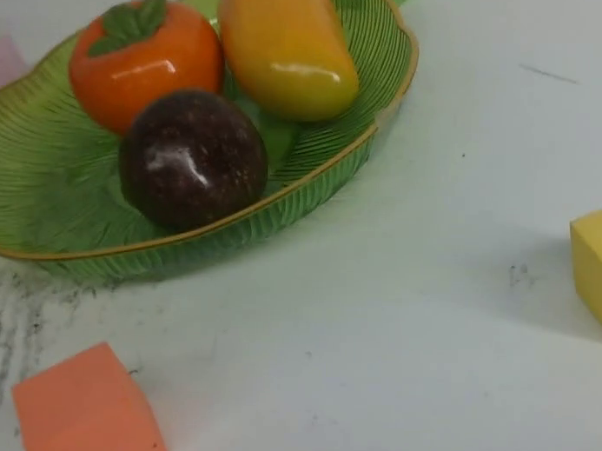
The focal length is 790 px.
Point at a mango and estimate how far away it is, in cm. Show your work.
Pixel: (285, 46)
Edge pixels: (228, 64), (341, 27)
Size in pixels = √((341 - 228)² + (64 - 27)²) = 119 px
True size ≈ 6.2 cm
Distance from the camera = focal length × true size / size in pixels = 790 × 6.2 / 119 = 41.2 cm
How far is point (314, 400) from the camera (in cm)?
29.2
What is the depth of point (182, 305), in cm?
34.5
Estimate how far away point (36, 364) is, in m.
0.338
